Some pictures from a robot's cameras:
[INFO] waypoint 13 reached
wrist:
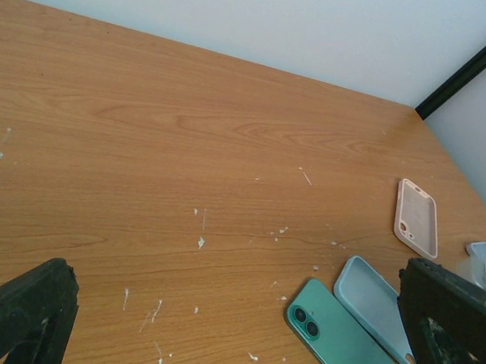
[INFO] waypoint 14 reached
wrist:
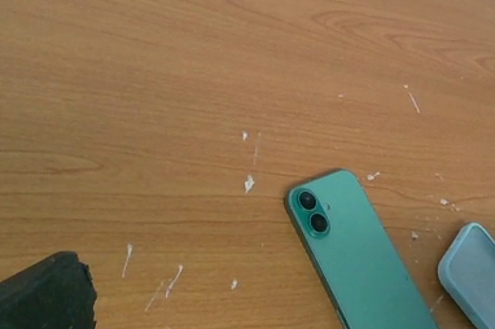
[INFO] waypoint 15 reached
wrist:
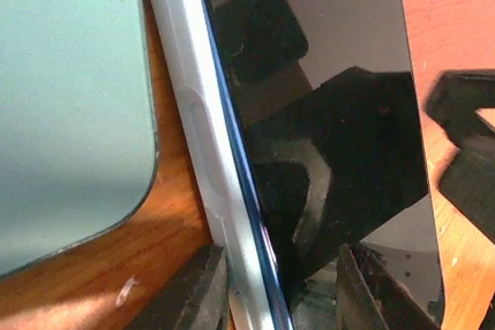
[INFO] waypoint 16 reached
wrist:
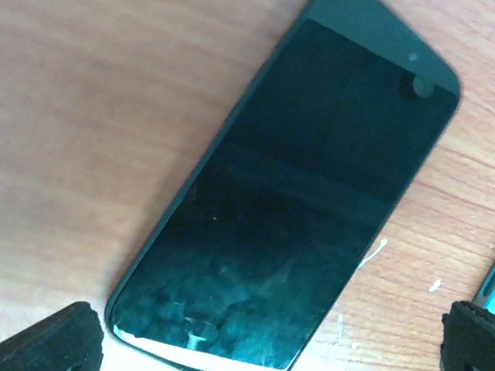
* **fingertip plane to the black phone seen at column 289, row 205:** 50 mm.
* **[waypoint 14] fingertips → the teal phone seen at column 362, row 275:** 285 mm.
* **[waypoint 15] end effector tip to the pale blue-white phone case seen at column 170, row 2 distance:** 59 mm.
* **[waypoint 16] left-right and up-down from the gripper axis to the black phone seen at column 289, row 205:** Right by 6 mm, up by 8 mm.
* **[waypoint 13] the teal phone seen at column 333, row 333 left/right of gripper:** Right.
